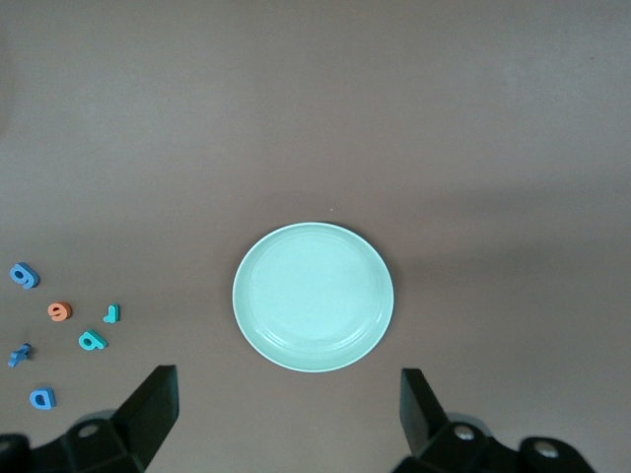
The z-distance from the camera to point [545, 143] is 17.3 inches.
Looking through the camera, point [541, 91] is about 16.8 inches away.
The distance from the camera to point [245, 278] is 18.9 inches.
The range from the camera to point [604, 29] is 16.1 inches.
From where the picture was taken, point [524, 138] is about 17.3 inches away.
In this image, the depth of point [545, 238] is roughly 18.4 inches.
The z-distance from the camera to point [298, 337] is 19.9 inches.
